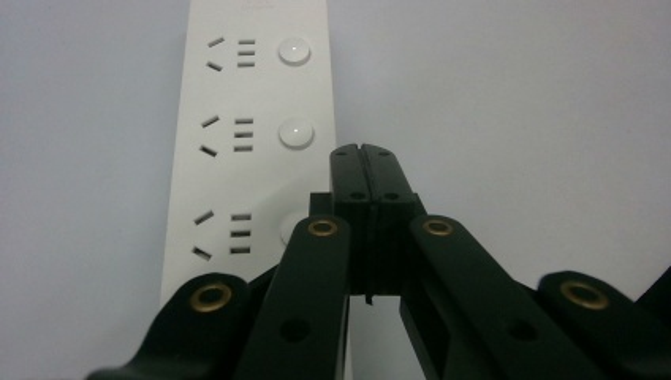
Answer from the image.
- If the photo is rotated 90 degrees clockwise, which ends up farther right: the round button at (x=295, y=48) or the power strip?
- The round button
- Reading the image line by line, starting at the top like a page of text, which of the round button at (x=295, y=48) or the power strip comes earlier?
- The round button
